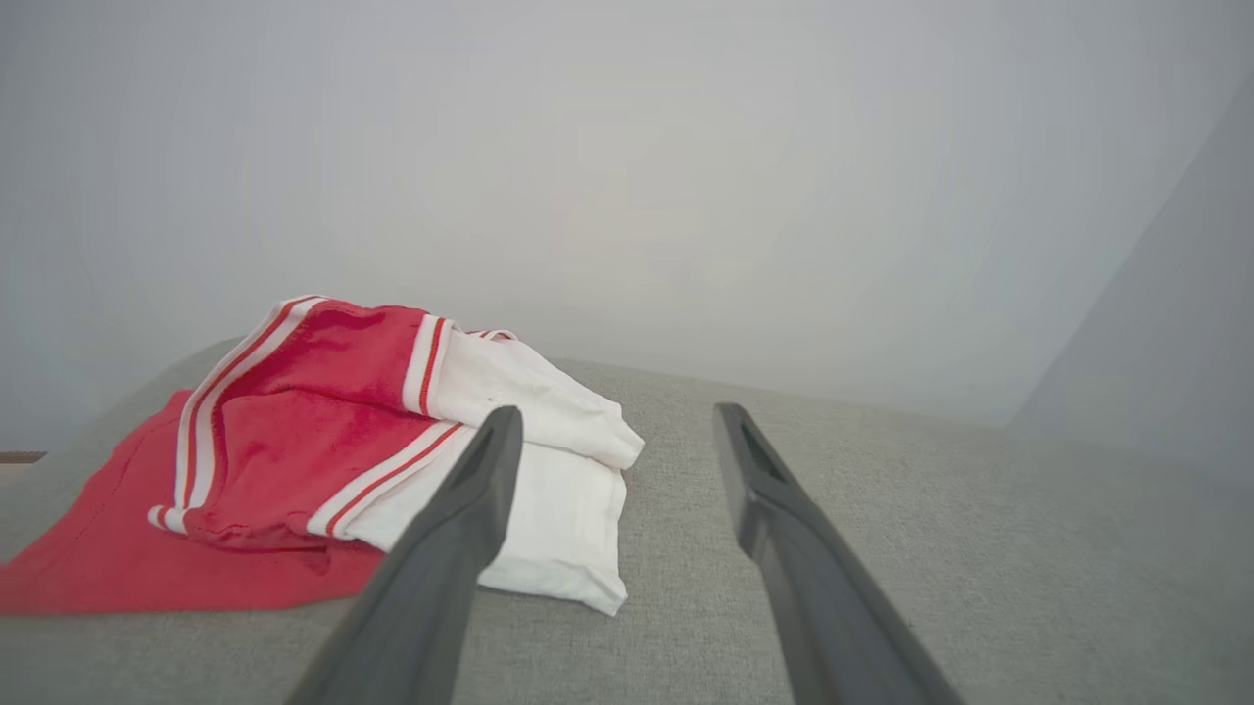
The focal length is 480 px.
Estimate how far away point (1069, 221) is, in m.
0.561
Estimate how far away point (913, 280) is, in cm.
59.6
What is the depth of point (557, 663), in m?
0.205
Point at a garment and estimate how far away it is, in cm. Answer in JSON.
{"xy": [323, 449], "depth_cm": 23.4}
